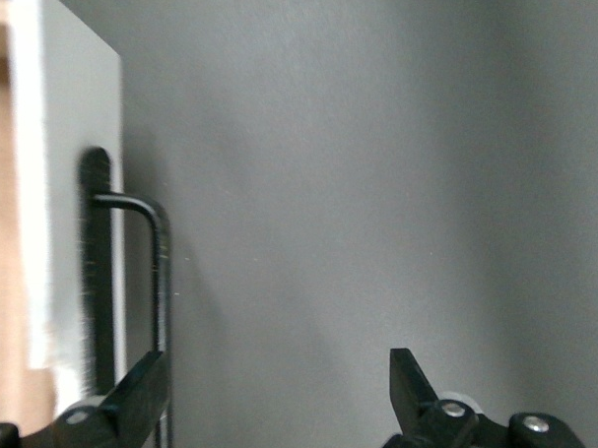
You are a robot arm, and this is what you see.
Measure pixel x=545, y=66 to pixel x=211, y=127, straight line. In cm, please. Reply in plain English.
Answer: Between pixel x=545, y=66 and pixel x=211, y=127, the distance is 28.9 centimeters.
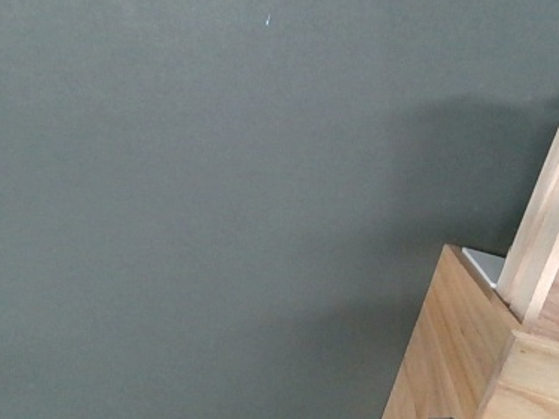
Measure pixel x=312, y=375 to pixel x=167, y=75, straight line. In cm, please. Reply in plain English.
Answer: Between pixel x=312, y=375 and pixel x=167, y=75, the distance is 31.8 centimeters.
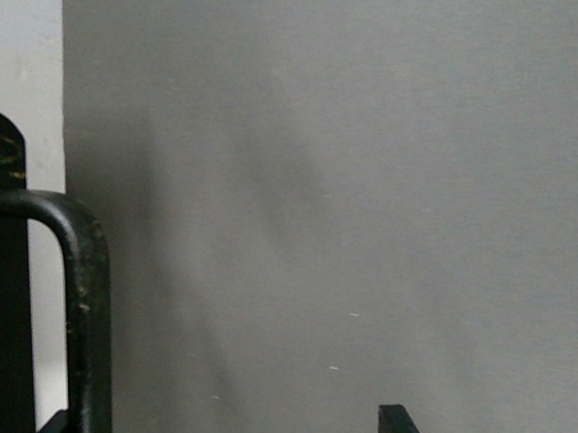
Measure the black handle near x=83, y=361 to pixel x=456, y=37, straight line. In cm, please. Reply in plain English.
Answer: Between the black handle near x=83, y=361 and pixel x=456, y=37, the distance is 22.9 centimeters.
